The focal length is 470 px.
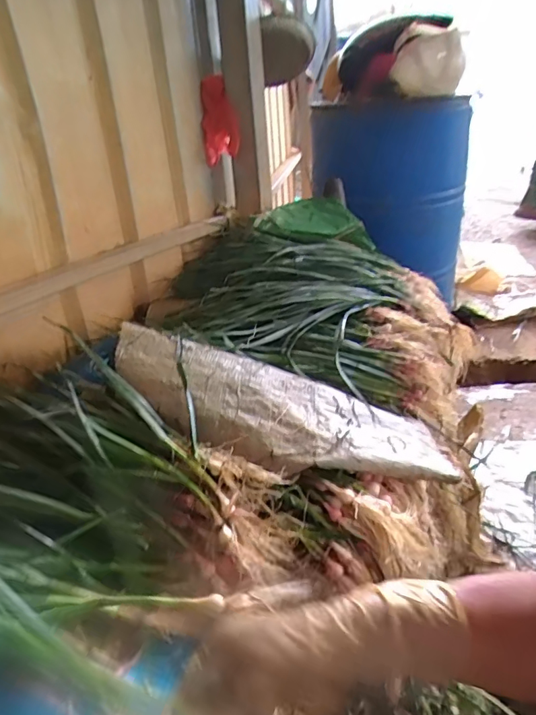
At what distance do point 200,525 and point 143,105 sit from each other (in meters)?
0.97

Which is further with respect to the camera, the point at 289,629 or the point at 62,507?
the point at 62,507

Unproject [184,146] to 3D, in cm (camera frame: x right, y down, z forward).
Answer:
(-21.3, -54.2, 121.0)

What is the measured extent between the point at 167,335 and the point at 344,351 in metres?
0.30

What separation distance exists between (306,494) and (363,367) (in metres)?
0.31

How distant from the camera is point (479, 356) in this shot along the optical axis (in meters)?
1.74

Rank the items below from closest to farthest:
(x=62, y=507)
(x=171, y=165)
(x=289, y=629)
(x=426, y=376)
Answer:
(x=289, y=629), (x=62, y=507), (x=426, y=376), (x=171, y=165)

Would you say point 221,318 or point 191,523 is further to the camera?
point 221,318

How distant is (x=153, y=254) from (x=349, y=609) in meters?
0.95

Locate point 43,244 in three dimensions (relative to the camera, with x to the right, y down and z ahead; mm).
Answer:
(-405, -205, 851)

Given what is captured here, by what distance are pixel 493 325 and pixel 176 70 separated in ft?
4.95

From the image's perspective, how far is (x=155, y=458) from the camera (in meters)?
0.56

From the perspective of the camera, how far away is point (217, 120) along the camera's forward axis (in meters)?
1.29

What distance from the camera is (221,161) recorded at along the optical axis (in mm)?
1308

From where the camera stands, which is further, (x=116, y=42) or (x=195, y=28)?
(x=195, y=28)

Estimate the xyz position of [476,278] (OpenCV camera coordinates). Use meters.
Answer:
(0.957, -0.363, 2.167)

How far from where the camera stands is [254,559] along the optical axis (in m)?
0.50

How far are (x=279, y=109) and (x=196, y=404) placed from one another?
2.31 metres

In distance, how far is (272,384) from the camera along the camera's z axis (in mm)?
665

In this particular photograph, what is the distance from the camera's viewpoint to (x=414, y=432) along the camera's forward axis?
69.8cm

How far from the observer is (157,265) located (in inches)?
43.87

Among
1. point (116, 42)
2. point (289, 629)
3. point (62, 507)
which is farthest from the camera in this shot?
point (116, 42)

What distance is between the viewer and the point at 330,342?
842mm
